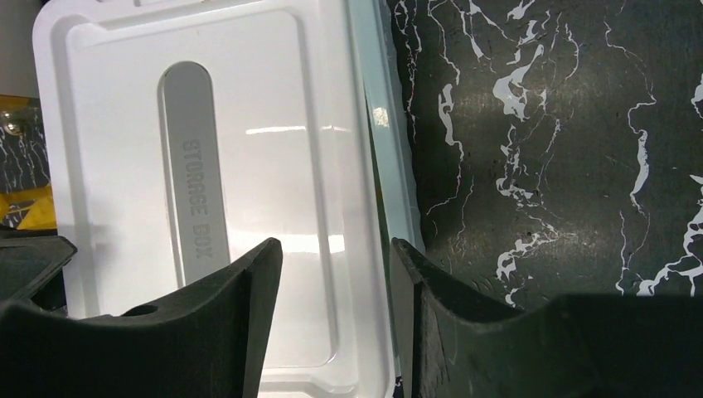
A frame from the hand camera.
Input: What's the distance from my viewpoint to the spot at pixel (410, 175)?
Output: It's roughly 13.2 inches from the lens.
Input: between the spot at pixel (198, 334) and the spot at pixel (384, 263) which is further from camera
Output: The spot at pixel (384, 263) is more distant.
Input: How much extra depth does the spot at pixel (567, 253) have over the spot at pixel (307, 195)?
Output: 3.9 inches more distance.
